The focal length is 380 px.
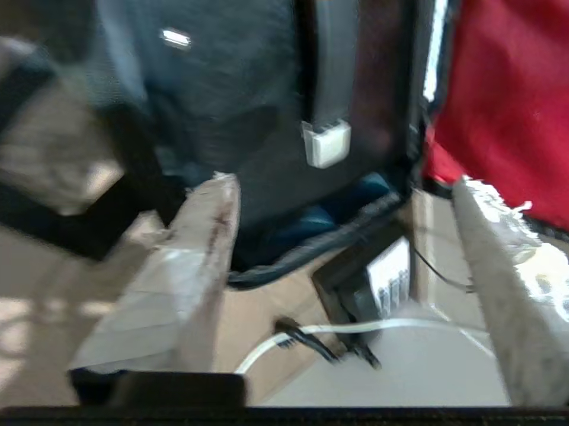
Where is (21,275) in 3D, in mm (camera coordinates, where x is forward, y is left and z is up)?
(288, 188, -45)

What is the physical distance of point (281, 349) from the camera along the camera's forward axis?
1.898 feet

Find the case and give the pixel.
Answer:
[219,89]

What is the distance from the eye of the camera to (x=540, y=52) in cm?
22.3

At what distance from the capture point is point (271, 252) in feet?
0.822

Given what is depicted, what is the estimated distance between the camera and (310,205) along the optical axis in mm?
261

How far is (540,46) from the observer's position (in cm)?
22.2

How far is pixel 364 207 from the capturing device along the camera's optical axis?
0.907 ft

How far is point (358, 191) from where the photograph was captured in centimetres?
27.5

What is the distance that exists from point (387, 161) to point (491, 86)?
8.5 cm

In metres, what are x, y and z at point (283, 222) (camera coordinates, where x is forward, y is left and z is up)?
(0.257, 0.000, -0.007)

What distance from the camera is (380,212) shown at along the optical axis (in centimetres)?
28.1
